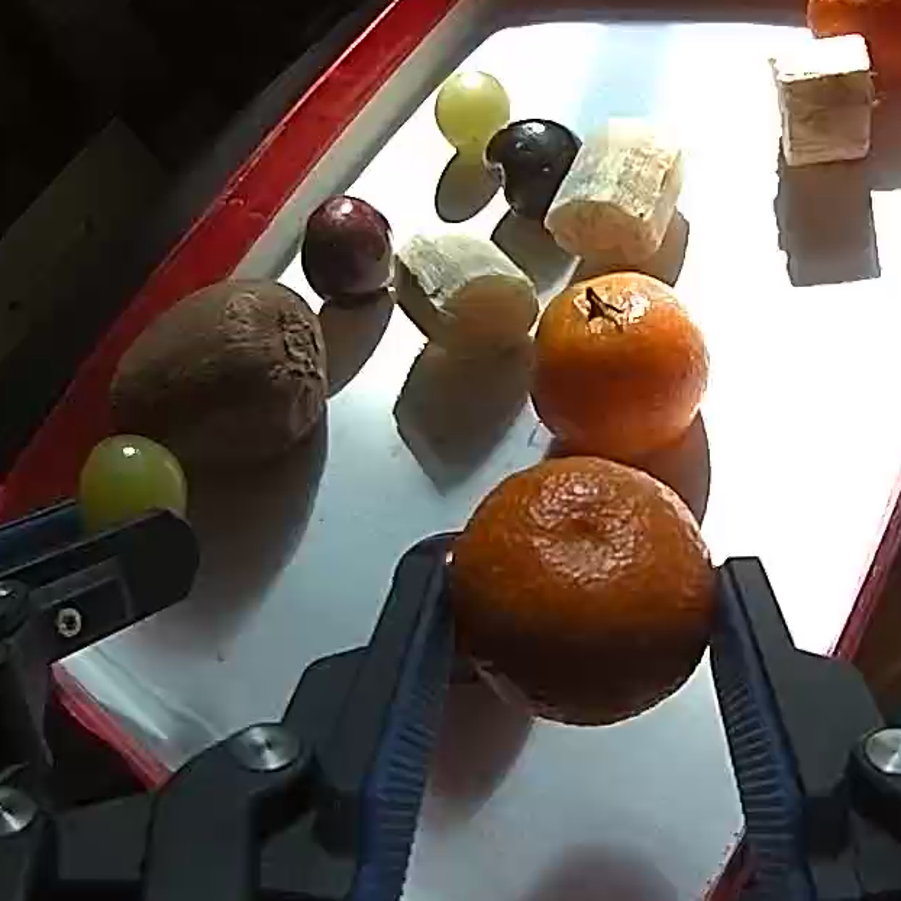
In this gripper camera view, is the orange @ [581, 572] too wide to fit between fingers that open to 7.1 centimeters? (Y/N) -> N.
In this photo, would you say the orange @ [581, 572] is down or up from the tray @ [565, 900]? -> Up.
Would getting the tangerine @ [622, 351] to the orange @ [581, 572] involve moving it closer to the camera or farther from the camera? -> Closer.
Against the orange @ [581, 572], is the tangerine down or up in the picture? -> Up.
